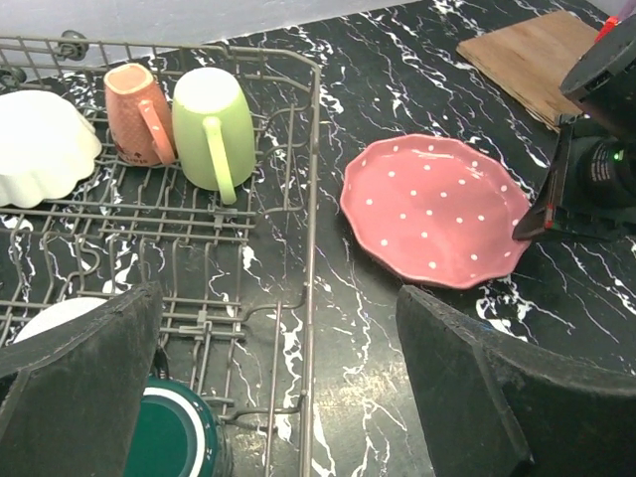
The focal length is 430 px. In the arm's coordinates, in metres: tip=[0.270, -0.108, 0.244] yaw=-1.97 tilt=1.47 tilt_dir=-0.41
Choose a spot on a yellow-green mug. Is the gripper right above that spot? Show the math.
Yellow-green mug: pixel (212, 114)
Going straight down, the gripper lands at: (267, 427)
Offset right in the image ≈ -0.054 m
Offset up in the image ≈ 0.237 m
Image right, in the arm's axes = (cos(yaw), sin(yaw)) = (cos(-1.97), sin(-1.97)) = (-0.389, -0.921)
Image up, in the arm's axes = (-sin(yaw), cos(yaw)) = (0.921, -0.389)
Move = offset right × image right + offset up × image up = -0.054 × (-0.389, -0.921) + 0.237 × (0.921, -0.389) = (0.239, -0.042) m
Target = tip + move = (0.270, -0.108) + (0.239, -0.042) = (0.509, -0.150) m
Length of the move = √(0.239² + (-0.042)²) = 0.243 m
Lined up (within 0.02 m)? 0.243 ≥ 0.02, so no
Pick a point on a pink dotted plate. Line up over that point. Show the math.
Pink dotted plate: pixel (433, 203)
Going straight down, the gripper lands at: (267, 427)
Offset right in the image ≈ 0.176 m
Offset up in the image ≈ 0.227 m
Image right, in the arm's axes = (cos(yaw), sin(yaw)) = (cos(-1.97), sin(-1.97)) = (-0.389, -0.921)
Image up, in the arm's axes = (-sin(yaw), cos(yaw)) = (0.921, -0.389)
Move = offset right × image right + offset up × image up = 0.176 × (-0.389, -0.921) + 0.227 × (0.921, -0.389) = (0.141, -0.250) m
Target = tip + move = (0.270, -0.108) + (0.141, -0.250) = (0.411, -0.358) m
Length of the move = √(0.141² + (-0.250)²) = 0.287 m
Lined up before the move (within 0.02 m)? 0.287 ≥ 0.02, so no
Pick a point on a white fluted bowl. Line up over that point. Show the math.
White fluted bowl: pixel (27, 143)
Going straight down, the gripper lands at: (267, 427)
Offset right in the image ≈ -0.242 m
Offset up in the image ≈ 0.249 m
Image right, in the arm's axes = (cos(yaw), sin(yaw)) = (cos(-1.97), sin(-1.97)) = (-0.389, -0.921)
Image up, in the arm's axes = (-sin(yaw), cos(yaw)) = (0.921, -0.389)
Move = offset right × image right + offset up × image up = -0.242 × (-0.389, -0.921) + 0.249 × (0.921, -0.389) = (0.323, 0.126) m
Target = tip + move = (0.270, -0.108) + (0.323, 0.126) = (0.593, 0.018) m
Length of the move = √(0.323² + 0.126²) = 0.347 m
Lined up before the move (within 0.02 m)? 0.347 ≥ 0.02, so no
